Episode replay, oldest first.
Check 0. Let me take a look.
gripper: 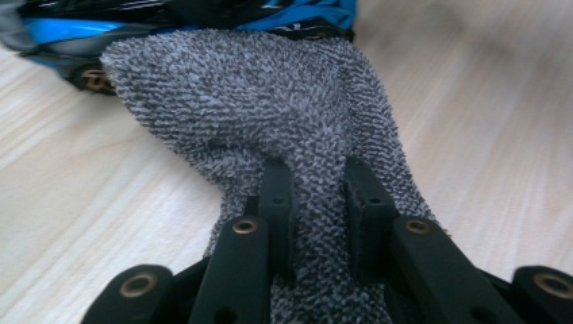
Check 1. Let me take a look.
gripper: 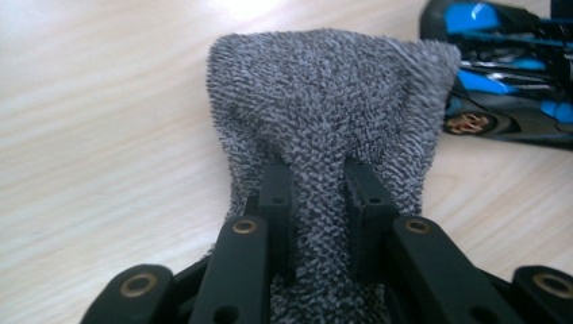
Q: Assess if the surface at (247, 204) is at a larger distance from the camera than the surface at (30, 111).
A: nope
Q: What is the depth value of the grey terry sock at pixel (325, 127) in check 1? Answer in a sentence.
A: It's roughly 92 mm from the lens.
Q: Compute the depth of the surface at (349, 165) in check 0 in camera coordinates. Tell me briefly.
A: Close to 87 mm.
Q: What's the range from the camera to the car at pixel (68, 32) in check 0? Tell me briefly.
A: Approximately 107 mm.
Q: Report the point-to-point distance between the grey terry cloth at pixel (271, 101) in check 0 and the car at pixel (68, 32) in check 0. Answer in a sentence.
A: My estimate is 85 mm.
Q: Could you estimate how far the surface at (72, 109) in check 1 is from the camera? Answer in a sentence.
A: It's roughly 150 mm from the lens.
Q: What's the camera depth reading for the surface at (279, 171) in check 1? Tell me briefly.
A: 85 mm from the camera.
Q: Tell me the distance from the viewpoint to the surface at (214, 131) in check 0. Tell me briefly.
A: 80 mm from the camera.
